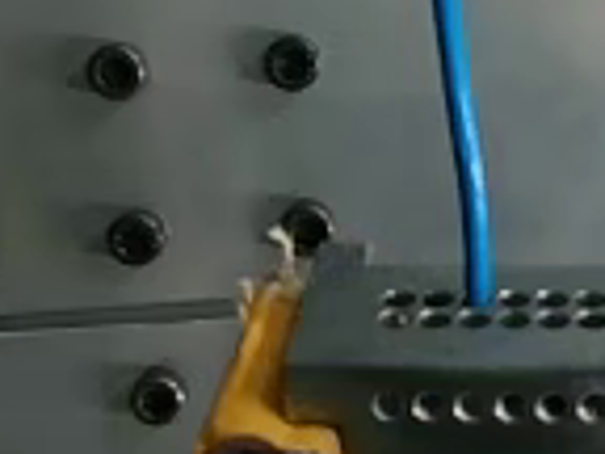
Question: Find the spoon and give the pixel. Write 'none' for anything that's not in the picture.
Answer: none

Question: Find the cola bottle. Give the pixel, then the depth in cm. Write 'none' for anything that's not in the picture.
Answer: none

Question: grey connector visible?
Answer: yes

